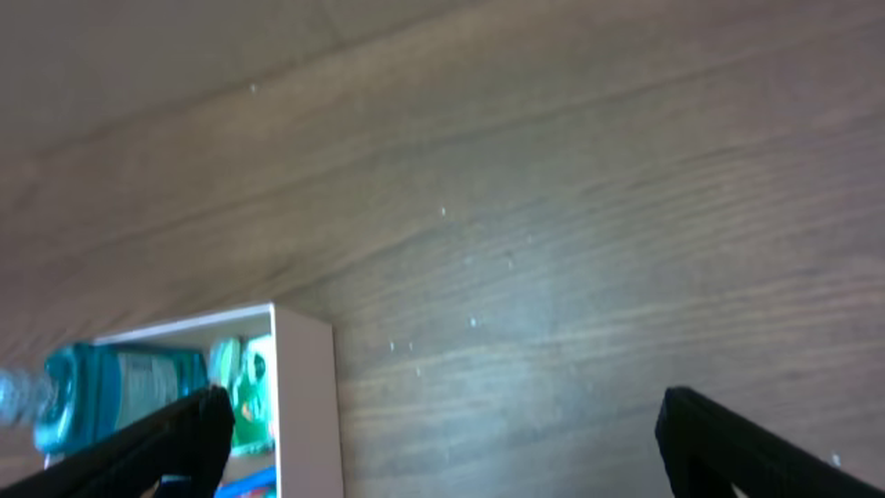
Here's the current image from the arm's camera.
the teal bottle distance along gripper axis: 17.9 cm
side offset from the fingertips to the teal bottle: 24.6 cm to the left
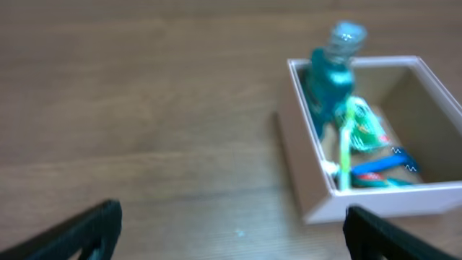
the teal bottle distance along gripper axis: 18.4 cm
side offset from the fingertips to the teal bottle: 10.9 cm to the right
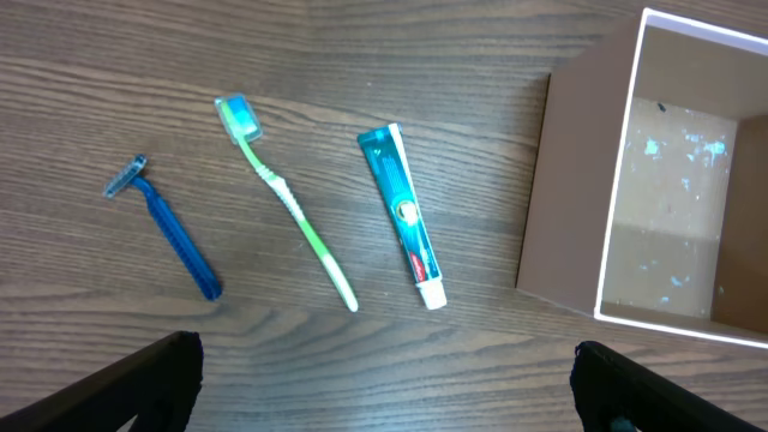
the toothpaste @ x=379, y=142 distance along gripper axis: 22.7 cm
side offset from the fingertips to the toothpaste: 0.4 cm to the left
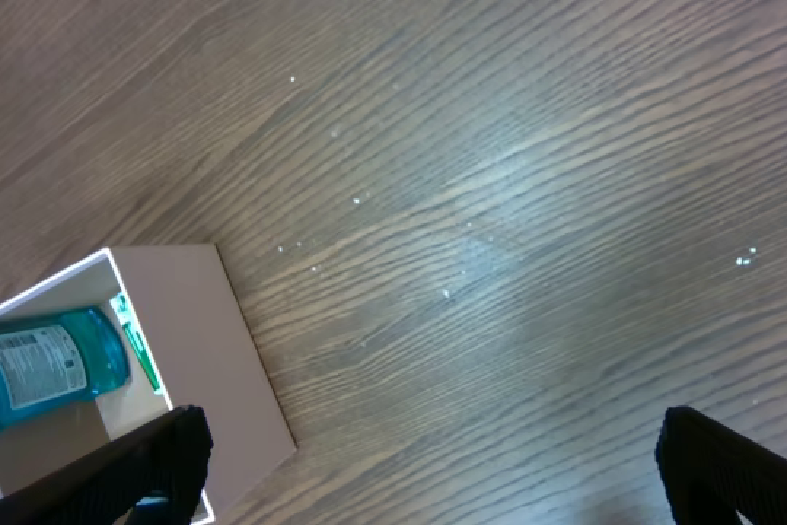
the teal bottle distance along gripper axis: 22.1 cm
side offset from the fingertips to the teal bottle: 29.6 cm to the left
